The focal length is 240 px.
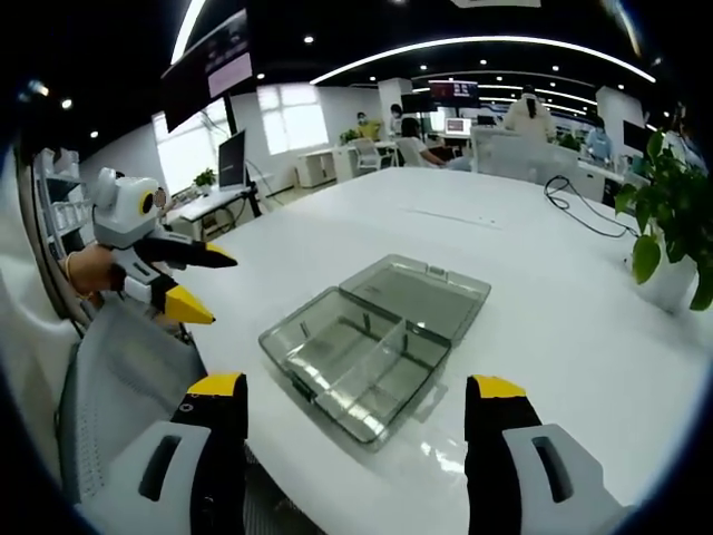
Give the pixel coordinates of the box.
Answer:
(357, 356)

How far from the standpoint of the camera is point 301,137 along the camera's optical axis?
4.590 metres

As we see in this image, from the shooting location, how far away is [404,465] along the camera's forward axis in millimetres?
143

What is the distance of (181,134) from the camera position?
2.912m

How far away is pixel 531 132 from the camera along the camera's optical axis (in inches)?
53.70

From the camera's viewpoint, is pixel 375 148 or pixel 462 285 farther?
pixel 375 148

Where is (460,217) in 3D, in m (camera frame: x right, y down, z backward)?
(0.249, -0.132, -0.521)

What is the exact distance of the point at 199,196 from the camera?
2497mm

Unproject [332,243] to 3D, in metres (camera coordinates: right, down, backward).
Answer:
(-0.054, -0.063, -0.504)

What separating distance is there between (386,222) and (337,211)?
0.636 ft

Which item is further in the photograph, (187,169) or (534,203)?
(187,169)

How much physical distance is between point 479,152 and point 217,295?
189.7cm

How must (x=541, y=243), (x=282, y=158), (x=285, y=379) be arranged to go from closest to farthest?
(x=285, y=379) → (x=541, y=243) → (x=282, y=158)

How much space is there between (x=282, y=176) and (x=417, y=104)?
312.4 centimetres

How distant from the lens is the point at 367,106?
17.314 ft

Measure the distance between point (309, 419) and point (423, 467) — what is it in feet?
0.379

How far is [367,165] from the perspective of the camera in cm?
348.3

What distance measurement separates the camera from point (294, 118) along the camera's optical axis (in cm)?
432.2
